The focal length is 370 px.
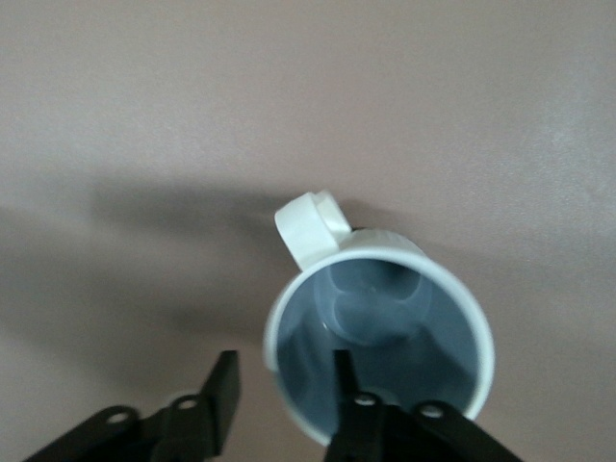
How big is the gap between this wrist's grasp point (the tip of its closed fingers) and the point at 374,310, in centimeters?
6.6

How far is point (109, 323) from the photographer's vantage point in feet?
0.885

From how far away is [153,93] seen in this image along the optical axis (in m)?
0.246

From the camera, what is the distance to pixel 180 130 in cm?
24.4

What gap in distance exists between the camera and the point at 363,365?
186 mm

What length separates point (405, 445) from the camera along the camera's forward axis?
0.103m

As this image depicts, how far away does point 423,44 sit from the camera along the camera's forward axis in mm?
210

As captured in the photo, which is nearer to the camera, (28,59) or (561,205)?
(561,205)

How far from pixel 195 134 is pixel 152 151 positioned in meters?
0.034

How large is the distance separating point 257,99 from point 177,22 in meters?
0.074

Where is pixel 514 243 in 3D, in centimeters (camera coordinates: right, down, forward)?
(11.6, 0.6, 21.0)

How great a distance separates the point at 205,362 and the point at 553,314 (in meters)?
0.220

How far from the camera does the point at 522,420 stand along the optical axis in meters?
0.218

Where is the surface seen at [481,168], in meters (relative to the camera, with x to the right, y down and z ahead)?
(0.097, -0.036, 0.210)

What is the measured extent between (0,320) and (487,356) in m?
0.346

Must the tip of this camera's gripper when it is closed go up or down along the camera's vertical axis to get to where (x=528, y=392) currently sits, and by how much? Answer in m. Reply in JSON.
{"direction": "down", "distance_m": 0.034}

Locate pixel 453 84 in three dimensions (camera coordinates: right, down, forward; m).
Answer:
(0.081, -0.083, 0.208)

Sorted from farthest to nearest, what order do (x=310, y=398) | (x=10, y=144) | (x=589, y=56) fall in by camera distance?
(x=10, y=144) > (x=589, y=56) > (x=310, y=398)

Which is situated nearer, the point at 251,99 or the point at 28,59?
the point at 251,99

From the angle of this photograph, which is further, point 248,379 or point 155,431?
point 248,379

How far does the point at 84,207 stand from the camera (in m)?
0.265

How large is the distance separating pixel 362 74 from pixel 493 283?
0.144 metres

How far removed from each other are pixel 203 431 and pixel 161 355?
7.23 inches

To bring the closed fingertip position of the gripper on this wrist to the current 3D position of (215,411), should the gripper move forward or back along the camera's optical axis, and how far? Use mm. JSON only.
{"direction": "back", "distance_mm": 43}

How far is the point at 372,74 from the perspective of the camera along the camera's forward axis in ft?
0.711

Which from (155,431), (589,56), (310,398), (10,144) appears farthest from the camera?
(10,144)

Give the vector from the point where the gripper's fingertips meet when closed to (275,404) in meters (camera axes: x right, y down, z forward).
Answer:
(-0.012, 0.056, 0.085)
